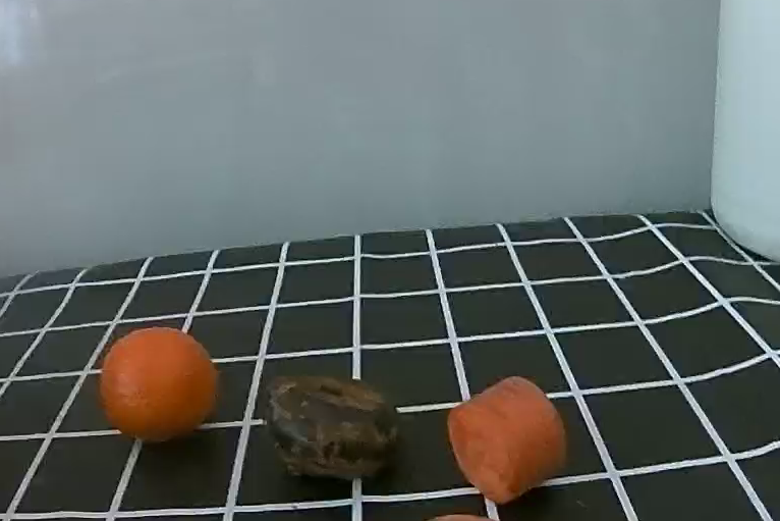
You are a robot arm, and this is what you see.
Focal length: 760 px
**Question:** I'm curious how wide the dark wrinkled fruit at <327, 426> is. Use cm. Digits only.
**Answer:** 3.8

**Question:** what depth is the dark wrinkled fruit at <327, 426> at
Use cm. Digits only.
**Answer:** 21.3

